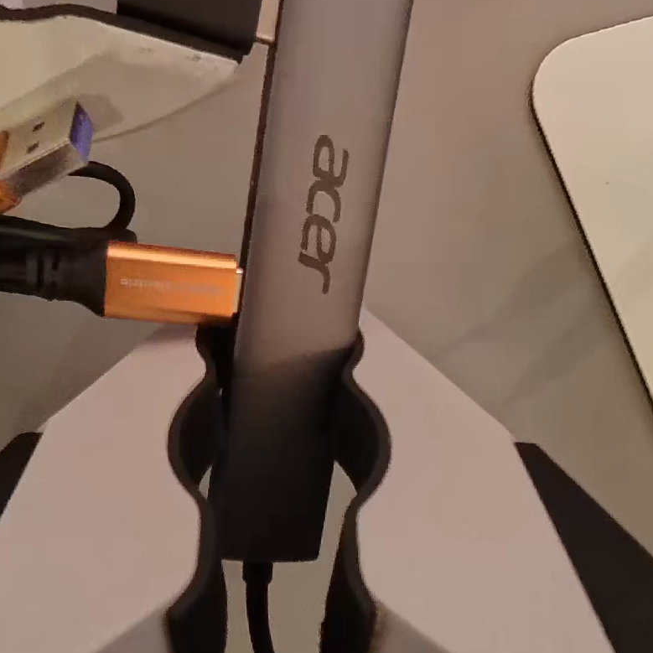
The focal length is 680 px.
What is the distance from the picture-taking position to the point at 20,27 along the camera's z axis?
0.095m

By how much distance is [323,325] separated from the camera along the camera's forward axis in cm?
11.2

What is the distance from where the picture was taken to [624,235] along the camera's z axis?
0.288m

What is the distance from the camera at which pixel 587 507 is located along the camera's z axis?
0.085m
